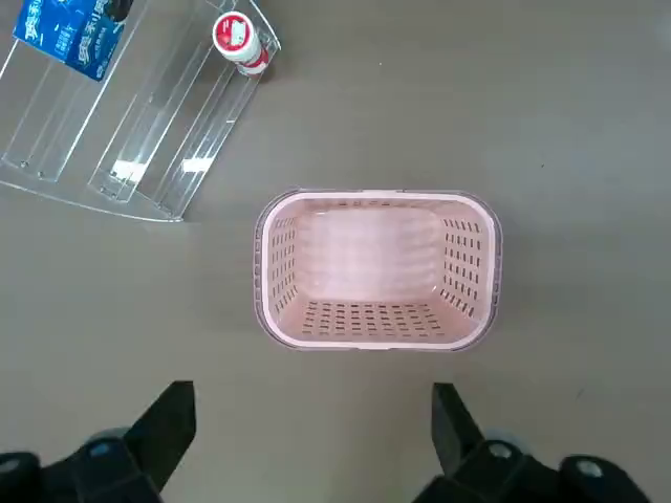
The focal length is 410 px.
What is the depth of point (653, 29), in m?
0.62
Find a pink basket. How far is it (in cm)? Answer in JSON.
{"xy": [369, 269], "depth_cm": 66.7}
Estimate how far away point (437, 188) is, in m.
0.65
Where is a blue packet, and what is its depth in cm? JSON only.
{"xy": [78, 31], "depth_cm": 38.1}
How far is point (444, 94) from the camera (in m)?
0.63
